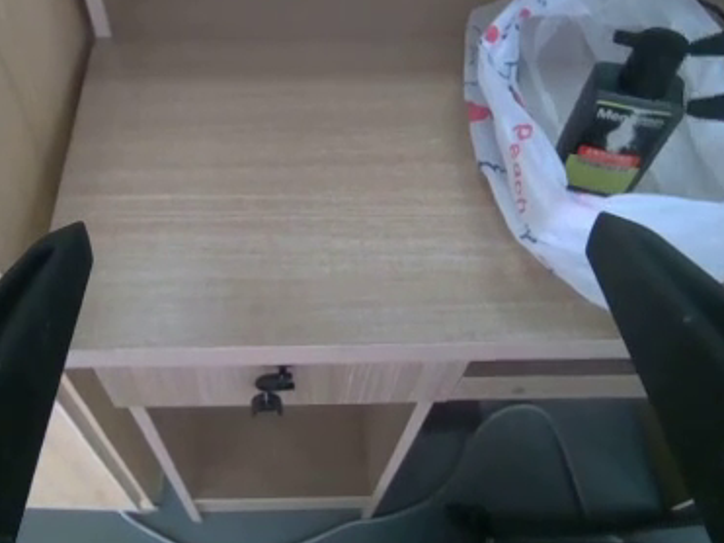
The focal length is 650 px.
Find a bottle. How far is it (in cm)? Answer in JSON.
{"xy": [625, 118], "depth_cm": 43.0}
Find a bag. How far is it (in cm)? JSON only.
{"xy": [539, 41], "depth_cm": 57.4}
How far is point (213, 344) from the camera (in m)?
0.422
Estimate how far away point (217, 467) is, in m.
0.947
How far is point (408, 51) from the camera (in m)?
0.589
